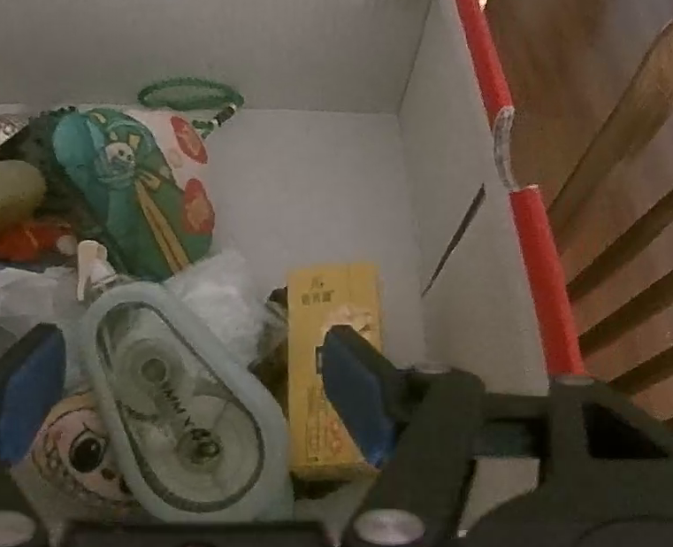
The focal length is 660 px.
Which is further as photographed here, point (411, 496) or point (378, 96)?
point (378, 96)

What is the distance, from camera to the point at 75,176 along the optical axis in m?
0.212

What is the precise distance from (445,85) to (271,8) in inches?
3.22

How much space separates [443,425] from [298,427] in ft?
0.402

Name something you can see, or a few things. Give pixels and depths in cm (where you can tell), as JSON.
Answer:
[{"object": "green printed pouch", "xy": [132, 183], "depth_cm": 22.1}, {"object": "blue-grey correction tape dispenser", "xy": [185, 413], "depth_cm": 18.8}, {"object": "yellow carton", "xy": [309, 402]}]

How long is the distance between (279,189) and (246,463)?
14.0 centimetres

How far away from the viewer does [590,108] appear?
147.6 cm

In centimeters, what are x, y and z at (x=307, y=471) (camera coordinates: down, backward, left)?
(6.2, -20.2, 0.7)

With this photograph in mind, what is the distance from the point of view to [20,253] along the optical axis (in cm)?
22.0

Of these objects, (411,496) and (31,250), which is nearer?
(411,496)

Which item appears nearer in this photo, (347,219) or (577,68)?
(347,219)

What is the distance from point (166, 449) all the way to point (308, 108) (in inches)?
7.37

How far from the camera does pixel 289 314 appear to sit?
222 millimetres

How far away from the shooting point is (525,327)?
0.174 metres

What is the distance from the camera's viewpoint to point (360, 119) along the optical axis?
0.317 m

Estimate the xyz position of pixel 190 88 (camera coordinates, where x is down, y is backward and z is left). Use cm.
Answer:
(-8.6, -29.2, 6.7)

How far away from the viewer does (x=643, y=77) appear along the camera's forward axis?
1.466 feet

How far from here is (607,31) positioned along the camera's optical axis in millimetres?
1646
